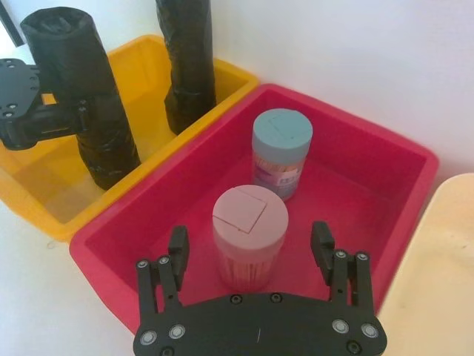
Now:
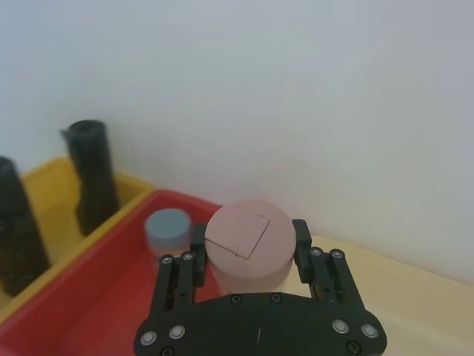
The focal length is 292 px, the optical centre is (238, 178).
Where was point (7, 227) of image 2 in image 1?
[89, 109]
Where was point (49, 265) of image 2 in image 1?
[139, 162]
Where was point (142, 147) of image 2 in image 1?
[250, 20]
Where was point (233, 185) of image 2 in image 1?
[379, 84]
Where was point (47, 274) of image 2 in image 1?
[135, 174]
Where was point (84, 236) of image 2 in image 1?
[175, 132]
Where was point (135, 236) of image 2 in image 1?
[234, 139]
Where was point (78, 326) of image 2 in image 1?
[168, 234]
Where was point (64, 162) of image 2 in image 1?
[154, 41]
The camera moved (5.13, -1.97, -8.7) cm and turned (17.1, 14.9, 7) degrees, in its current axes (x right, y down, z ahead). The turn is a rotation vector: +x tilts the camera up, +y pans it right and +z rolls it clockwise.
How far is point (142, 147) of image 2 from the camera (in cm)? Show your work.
Match in image 1: (250, 20)
Lens distortion: small
Without the rotation = (250, 20) rotated by (-17.1, -14.9, -7) degrees = (162, 121)
Disparity in y = 121 − 147 = -26 px
Pixels from centre = 121 − 178 = -57 px
Depth = (focal length × move down − pixels from centre × move ahead) ÷ disparity = (292 × (-1.97) − (-57) × (-8.7)) ÷ (-26) = (-575.24 − 495.9) ÷ (-26) = -1071.14 ÷ (-26) = 41.2 cm
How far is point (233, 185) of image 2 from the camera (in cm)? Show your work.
Match in image 1: (379, 84)
Lens distortion: small
Without the rotation = (379, 84) rotated by (-17.1, -14.9, -7) degrees = (284, 168)
Disparity in x = 284 − 233 = 51 px
Pixels from centre = 284 − 238 = 46 px
Depth = (focal length × move right − pixels from centre × move ahead) ÷ disparity = (292 × 5.13 − 46 × (-8.7)) ÷ 51 = (1497.96 − (-400.2)) ÷ 51 = 1898.16 ÷ 51 = 37.2 cm
